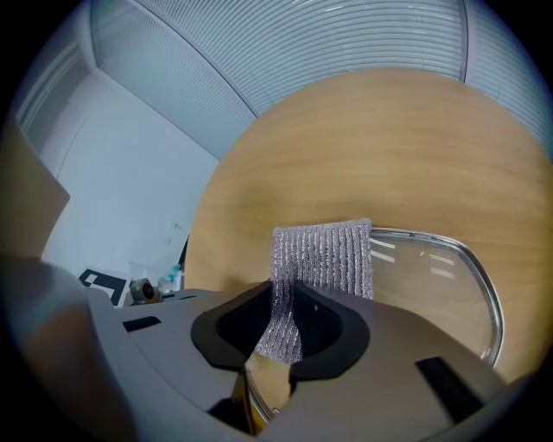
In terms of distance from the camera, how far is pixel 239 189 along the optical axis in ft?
0.883

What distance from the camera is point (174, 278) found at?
887mm

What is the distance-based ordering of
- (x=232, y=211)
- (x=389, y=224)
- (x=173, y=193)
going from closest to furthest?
(x=389, y=224)
(x=232, y=211)
(x=173, y=193)

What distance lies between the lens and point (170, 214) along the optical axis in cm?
135.3

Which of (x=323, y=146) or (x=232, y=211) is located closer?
(x=323, y=146)

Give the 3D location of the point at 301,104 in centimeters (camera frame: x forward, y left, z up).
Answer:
(29.4, -5.6, 32.3)

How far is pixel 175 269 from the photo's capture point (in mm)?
937

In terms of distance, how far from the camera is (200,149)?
131.7cm

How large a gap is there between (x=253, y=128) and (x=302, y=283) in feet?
1.521

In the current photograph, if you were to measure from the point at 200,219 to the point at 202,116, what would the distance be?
3.510ft

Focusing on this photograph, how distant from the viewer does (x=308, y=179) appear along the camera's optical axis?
0.612 ft

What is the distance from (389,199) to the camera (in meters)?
0.120

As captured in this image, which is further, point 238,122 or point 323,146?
point 238,122

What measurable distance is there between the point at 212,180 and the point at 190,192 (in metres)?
1.454

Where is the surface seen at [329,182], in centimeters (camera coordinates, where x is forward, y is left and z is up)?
(16.7, -6.6, 5.0)

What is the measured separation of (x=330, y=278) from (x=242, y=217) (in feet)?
0.594

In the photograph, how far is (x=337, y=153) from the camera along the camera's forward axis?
17.7 cm

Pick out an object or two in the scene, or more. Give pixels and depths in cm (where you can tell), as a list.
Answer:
- silvery scrub cloth [321, 255]: 10.7 cm
- glass [432, 280]
